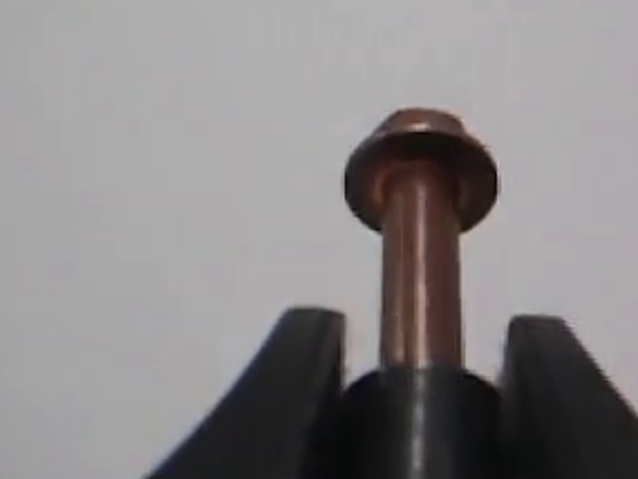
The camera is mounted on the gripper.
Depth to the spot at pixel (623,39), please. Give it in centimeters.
57.3
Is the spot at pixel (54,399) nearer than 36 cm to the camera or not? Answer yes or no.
no
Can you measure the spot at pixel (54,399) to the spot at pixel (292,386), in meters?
0.554
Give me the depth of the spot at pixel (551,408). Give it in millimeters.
98
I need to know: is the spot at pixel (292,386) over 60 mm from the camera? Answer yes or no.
yes
